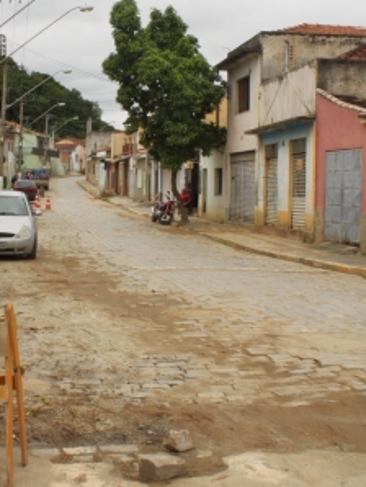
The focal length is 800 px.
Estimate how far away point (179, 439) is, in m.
4.900
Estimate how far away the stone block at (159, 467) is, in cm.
444.9
